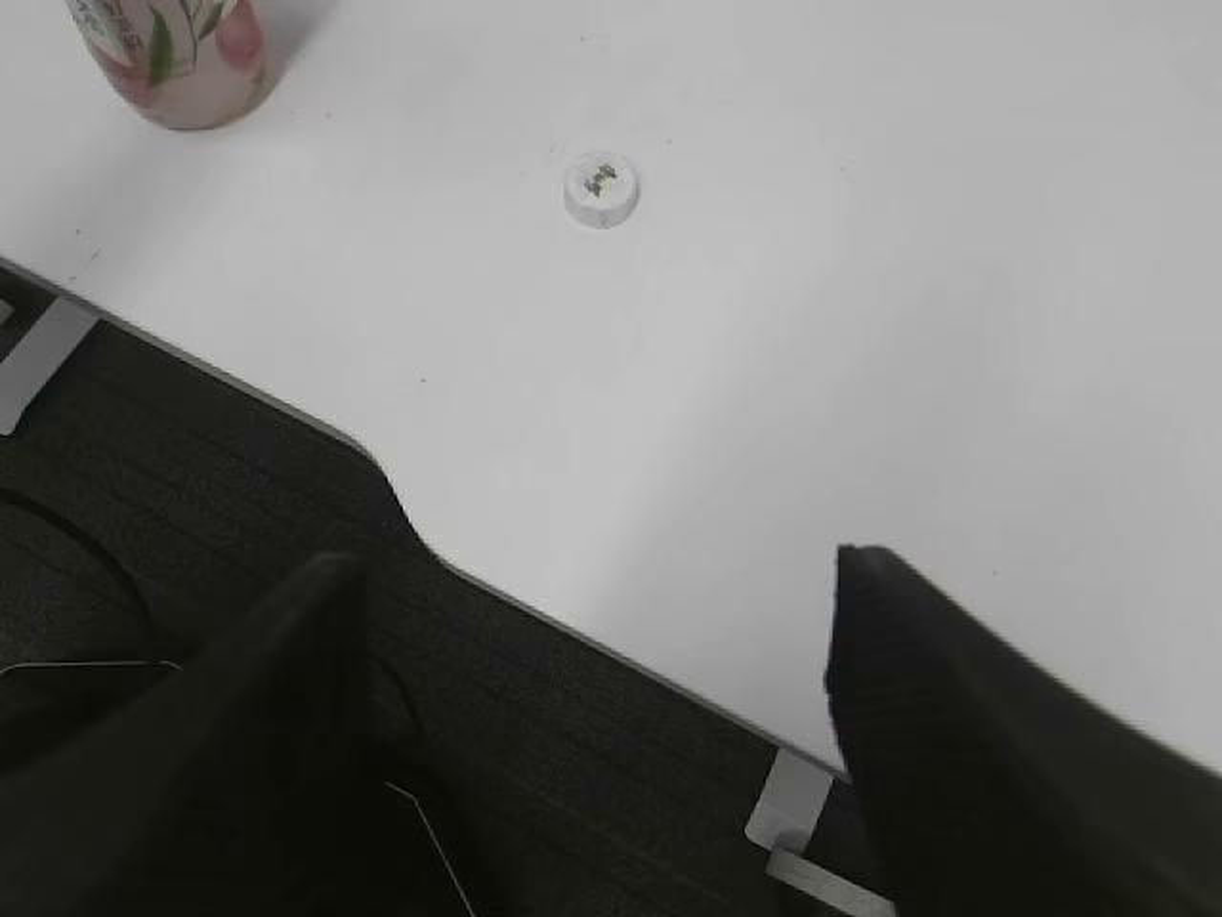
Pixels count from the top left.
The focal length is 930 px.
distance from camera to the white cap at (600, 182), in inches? 15.0 in.
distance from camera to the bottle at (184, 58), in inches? 14.1 in.
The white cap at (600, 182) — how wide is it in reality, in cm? 2.9 cm.
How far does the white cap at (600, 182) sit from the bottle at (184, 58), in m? 0.164 m.
